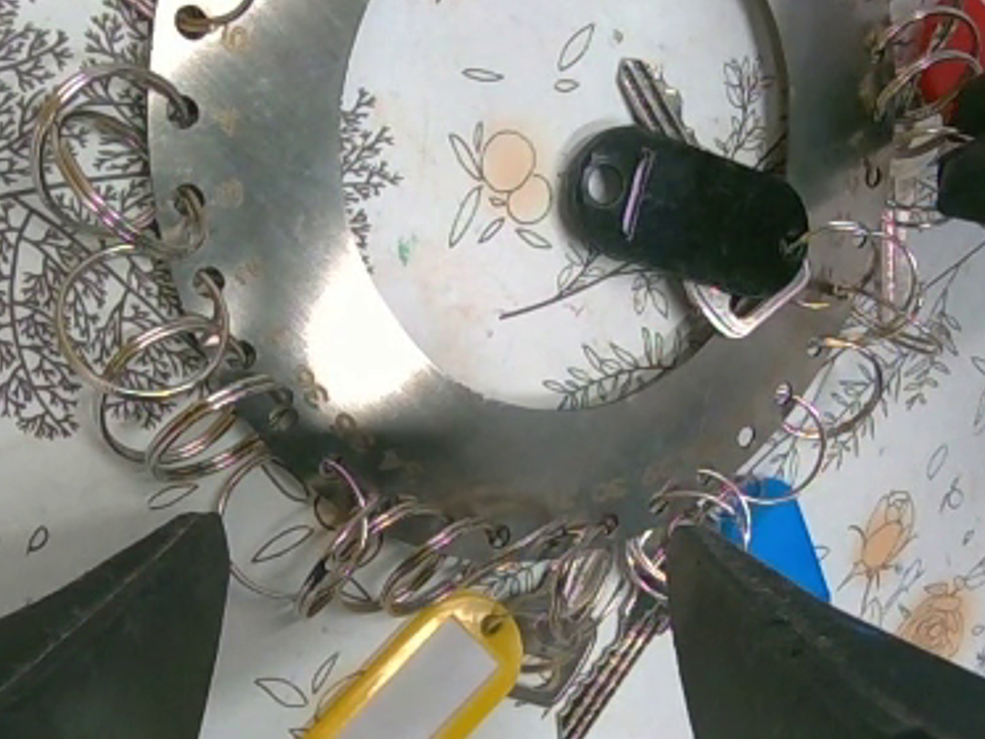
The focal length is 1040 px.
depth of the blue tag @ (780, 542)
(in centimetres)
21.6 cm
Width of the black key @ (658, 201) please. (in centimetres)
2.1 cm
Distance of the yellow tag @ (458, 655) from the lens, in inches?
7.2 in
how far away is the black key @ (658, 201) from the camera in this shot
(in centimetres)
17.3 cm
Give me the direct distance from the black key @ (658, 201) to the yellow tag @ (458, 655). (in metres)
0.085 m
